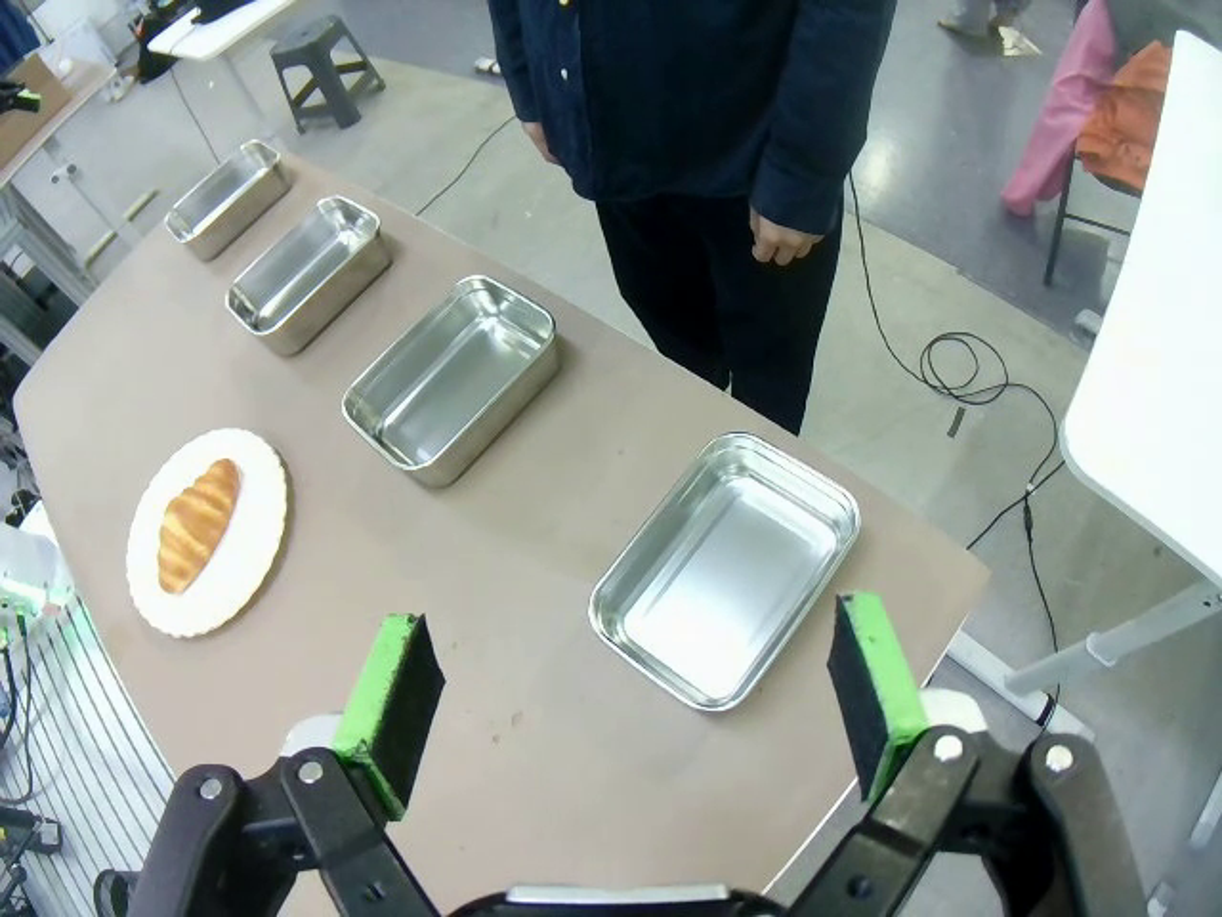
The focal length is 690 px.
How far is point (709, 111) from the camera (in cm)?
59.6
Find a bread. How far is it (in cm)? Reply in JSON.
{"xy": [193, 526], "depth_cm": 57.6}
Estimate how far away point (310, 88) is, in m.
2.50
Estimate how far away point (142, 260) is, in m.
0.86
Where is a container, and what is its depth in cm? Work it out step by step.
Position in the image: (718, 577)
Endpoints: (647, 673), (803, 465)
Size in the image = √((803 − 647)² + (673 − 465)²) = 260 px
Actual size ≈ 18.4 cm
Depth = focal length × actual size / size in the image = 690 × 18.4 / 260 = 48.8 cm
